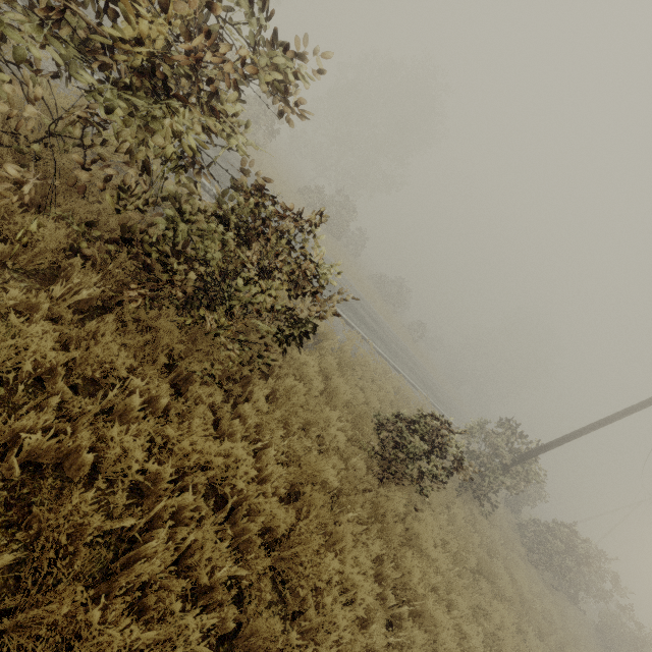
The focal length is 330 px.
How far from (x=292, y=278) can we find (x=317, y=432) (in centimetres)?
289

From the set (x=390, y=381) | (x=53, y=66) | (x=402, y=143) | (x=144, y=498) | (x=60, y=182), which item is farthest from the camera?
(x=402, y=143)

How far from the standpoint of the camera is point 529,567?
1485cm

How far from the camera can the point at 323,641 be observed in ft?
11.0

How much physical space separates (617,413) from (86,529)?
15007mm

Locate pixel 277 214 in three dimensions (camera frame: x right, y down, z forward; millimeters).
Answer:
(-577, -1330, 3887)

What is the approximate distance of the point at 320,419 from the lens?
19.5 feet

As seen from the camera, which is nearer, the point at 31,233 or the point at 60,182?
the point at 31,233

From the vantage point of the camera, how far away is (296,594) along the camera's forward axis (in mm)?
3643

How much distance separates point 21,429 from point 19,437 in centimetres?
8

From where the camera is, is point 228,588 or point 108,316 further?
point 108,316

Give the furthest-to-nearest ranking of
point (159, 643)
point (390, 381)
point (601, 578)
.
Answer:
point (601, 578)
point (390, 381)
point (159, 643)

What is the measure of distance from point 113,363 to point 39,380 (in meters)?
0.64

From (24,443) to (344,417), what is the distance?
5597mm

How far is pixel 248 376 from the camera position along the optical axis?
203 inches

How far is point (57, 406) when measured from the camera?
111 inches

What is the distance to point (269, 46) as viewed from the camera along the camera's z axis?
11.5 ft

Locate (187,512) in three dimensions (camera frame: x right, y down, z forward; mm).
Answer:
(-1265, 1712, 2986)

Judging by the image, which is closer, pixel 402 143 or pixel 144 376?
pixel 144 376

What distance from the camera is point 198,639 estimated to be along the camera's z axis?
2.48 meters
